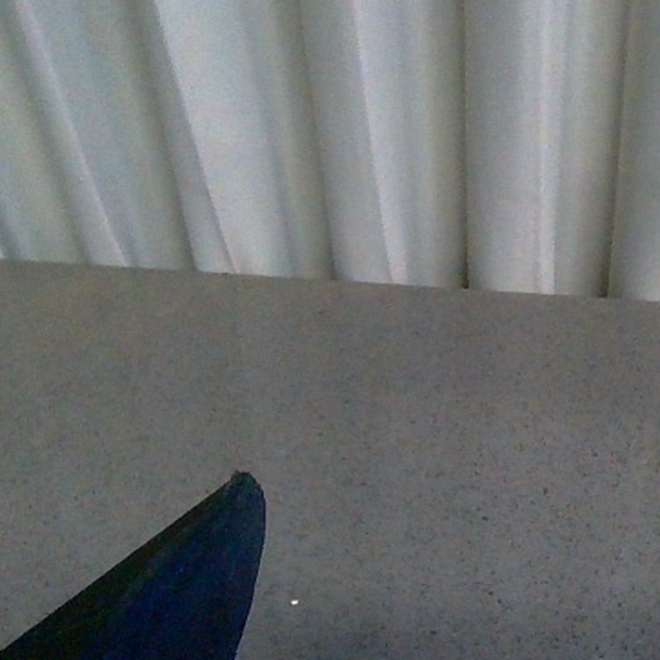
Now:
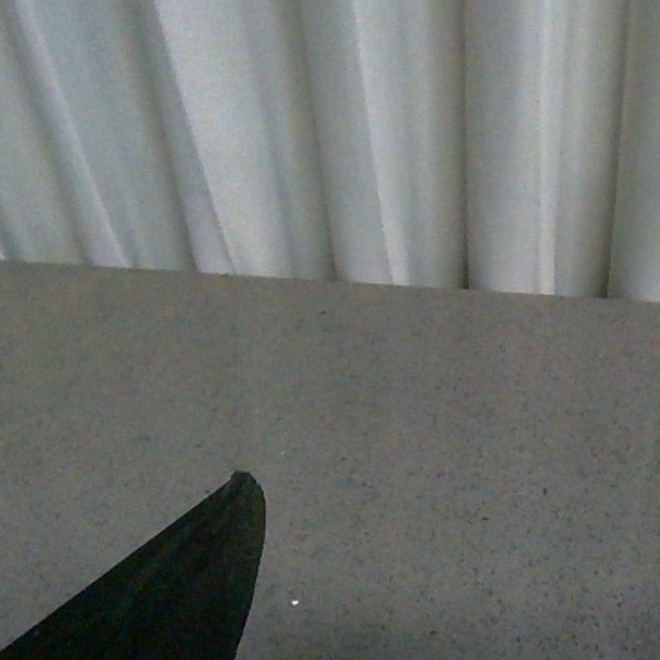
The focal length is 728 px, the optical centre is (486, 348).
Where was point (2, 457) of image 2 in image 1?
[1, 456]
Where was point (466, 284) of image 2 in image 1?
[466, 283]
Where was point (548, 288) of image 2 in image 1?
[548, 287]
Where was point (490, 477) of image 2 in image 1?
[490, 476]
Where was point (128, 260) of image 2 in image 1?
[127, 259]
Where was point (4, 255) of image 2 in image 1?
[3, 254]
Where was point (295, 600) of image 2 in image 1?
[294, 600]
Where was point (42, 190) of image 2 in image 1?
[41, 188]
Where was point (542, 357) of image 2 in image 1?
[542, 356]
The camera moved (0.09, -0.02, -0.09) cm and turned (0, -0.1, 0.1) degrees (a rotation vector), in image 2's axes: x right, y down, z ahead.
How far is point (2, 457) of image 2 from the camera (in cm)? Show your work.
In image 1: (1, 456)
Lens distortion: too large to triangulate
Depth by eye ≈ 48.3 cm
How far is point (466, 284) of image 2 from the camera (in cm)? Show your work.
In image 1: (466, 283)
Lens distortion: small
Without the rotation = (466, 283) rotated by (0, 0.1, -0.1) degrees = (467, 283)
Parallax in x = 467 - 466 = 1 px, too small to triangulate
Depth by eye ≈ 72.7 cm
